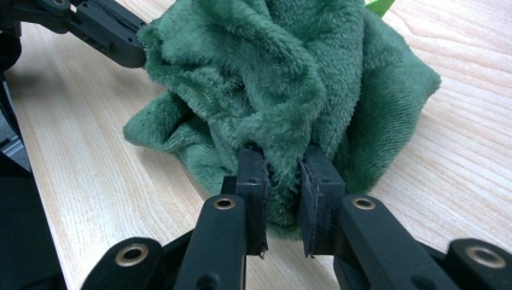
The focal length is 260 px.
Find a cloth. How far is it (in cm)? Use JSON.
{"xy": [290, 74], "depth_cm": 8.4}
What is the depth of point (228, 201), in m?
0.070
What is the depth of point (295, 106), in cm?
8.2
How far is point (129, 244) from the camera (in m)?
0.058
